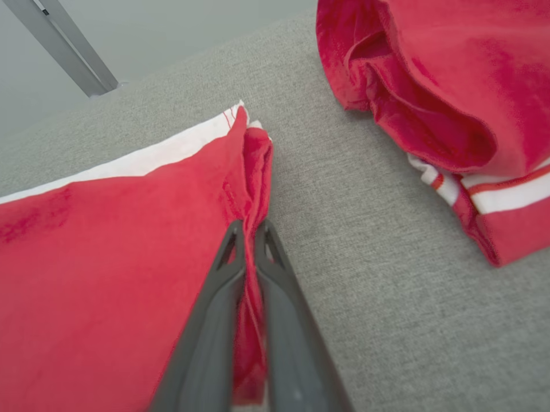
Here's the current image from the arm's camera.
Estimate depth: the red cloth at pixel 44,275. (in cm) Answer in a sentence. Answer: From the viewpoint of this photo, the red cloth at pixel 44,275 is 13.0 centimeters away.
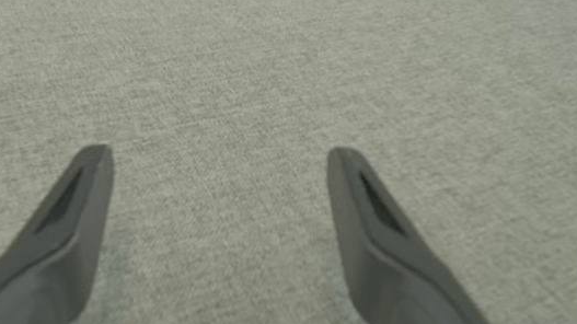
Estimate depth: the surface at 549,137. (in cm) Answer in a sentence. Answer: From the viewpoint of this photo, the surface at 549,137 is 16.5 centimeters away.
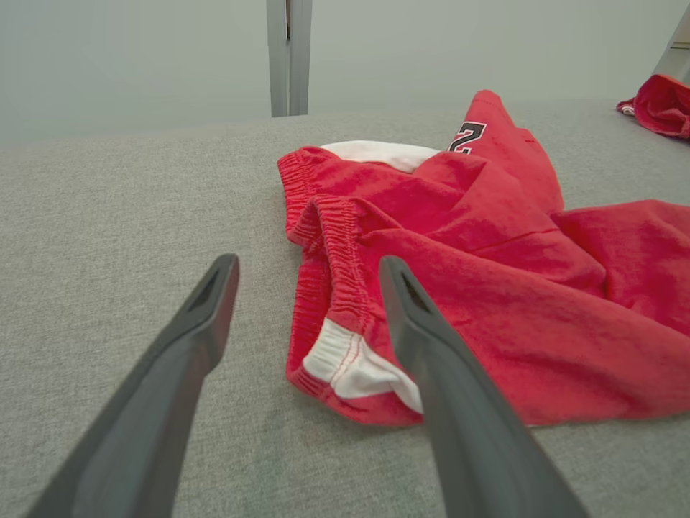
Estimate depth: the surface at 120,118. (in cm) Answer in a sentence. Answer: From the viewpoint of this photo, the surface at 120,118 is 58.5 centimeters away.
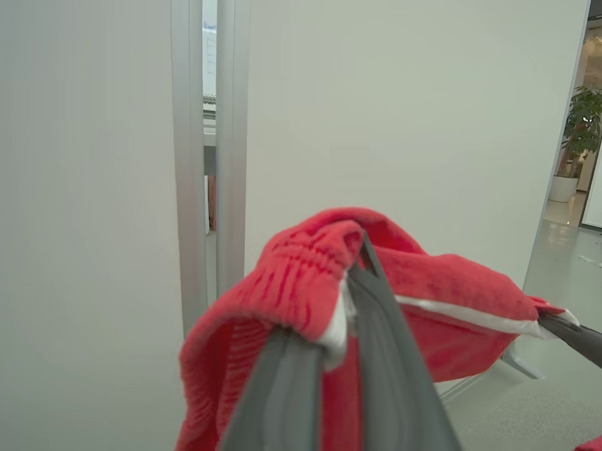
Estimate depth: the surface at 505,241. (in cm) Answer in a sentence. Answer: From the viewpoint of this photo, the surface at 505,241 is 80.9 centimeters away.
